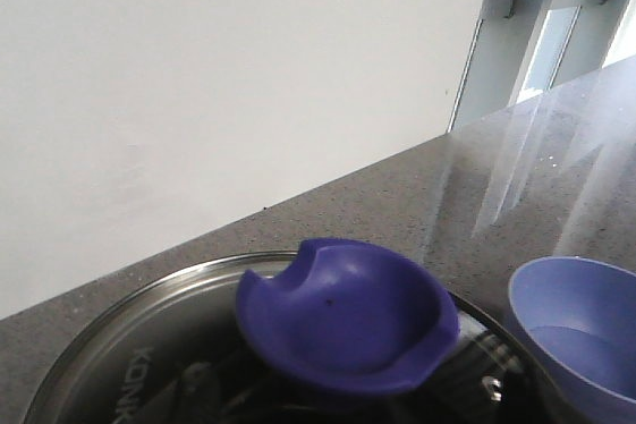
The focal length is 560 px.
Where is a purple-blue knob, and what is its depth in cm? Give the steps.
Location: (346, 321)
Endpoints: (237, 293), (454, 340)
Size in pixels = √((454 − 237)² + (340 − 293)²) = 222 px
Physical size ≈ 5.9 cm
Depth = focal length × physical size ÷ size in pixels = 560 × 5.9 ÷ 222 = 14.9 cm
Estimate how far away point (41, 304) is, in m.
0.386
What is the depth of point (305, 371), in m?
0.130
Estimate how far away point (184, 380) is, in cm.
10.2
